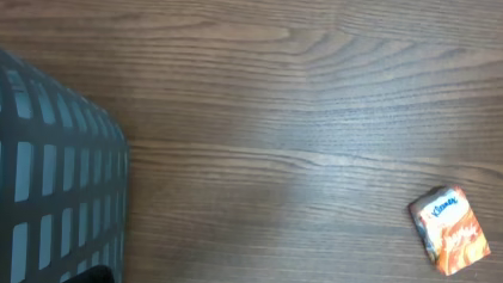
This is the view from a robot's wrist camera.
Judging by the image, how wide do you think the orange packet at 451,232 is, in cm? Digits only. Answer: 5.5
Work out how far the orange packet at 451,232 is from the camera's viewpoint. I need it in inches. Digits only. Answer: 14.8
